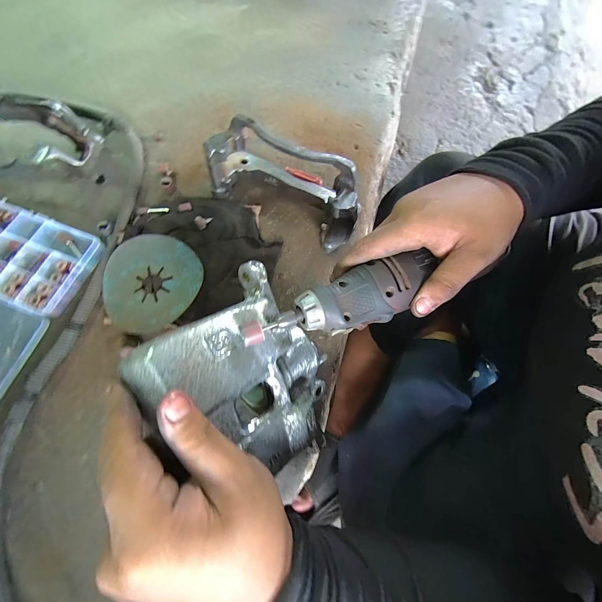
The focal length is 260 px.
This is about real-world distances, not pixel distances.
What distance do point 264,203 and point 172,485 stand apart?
30.1cm

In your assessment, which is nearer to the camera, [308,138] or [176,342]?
[176,342]

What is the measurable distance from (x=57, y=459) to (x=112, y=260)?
19.7 cm

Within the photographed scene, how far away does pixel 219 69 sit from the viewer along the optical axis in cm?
40.7

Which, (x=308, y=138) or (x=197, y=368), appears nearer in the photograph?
(x=197, y=368)

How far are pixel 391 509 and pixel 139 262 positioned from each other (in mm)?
350

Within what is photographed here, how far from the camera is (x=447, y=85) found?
736mm

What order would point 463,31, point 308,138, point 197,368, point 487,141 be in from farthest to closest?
point 463,31
point 487,141
point 308,138
point 197,368

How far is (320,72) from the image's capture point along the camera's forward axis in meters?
0.412

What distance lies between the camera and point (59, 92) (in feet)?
1.295

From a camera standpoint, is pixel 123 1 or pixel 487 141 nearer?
pixel 123 1

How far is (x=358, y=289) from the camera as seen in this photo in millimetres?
180

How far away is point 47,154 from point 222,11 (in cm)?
41.7

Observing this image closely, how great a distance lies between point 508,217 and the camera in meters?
0.171

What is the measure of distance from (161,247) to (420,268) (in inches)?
10.51

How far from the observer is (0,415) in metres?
0.248

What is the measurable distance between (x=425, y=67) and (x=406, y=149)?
12.10 inches

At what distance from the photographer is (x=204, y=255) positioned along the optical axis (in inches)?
11.66

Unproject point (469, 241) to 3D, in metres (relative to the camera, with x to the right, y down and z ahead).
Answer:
(0.110, -0.039, 0.168)

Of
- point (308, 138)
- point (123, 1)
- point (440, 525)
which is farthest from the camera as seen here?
point (123, 1)

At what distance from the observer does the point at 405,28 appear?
0.448 meters

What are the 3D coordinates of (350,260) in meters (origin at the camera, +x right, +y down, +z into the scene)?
(0.037, -0.030, 0.193)

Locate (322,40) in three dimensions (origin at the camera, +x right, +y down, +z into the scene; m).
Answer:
(0.038, -0.454, 0.451)
